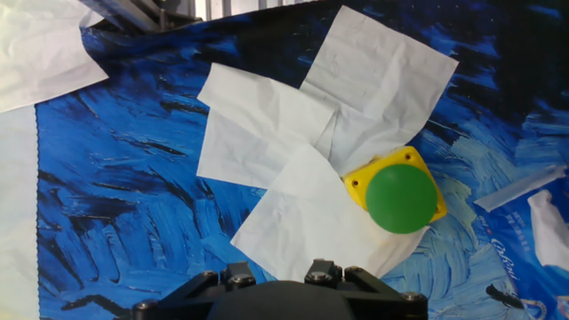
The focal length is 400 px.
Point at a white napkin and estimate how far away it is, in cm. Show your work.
Position in the image: (307, 225)
Edge pixels: (266, 193), (383, 274)
Span in the image = sqrt((383 - 266)^2 + (274 - 193)^2) = 142 px
Actual span ≈ 14.6 cm
Depth = focal length * actual span / span in the image = 400 * 14.6 / 142 = 41.1 cm
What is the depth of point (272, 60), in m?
0.438
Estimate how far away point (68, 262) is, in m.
0.450
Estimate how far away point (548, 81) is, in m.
0.419
